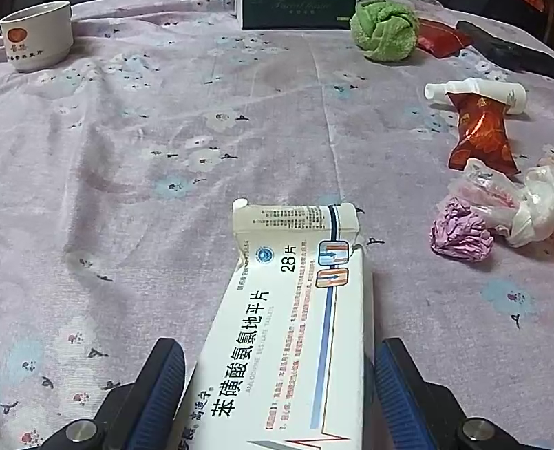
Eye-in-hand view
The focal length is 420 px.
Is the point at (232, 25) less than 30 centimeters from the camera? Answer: No.
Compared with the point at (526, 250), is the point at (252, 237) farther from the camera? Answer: No.
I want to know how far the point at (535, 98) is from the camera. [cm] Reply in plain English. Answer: Approximately 36.3 centimeters.
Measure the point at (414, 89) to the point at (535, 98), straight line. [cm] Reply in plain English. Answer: Estimated: 13.9 centimeters.
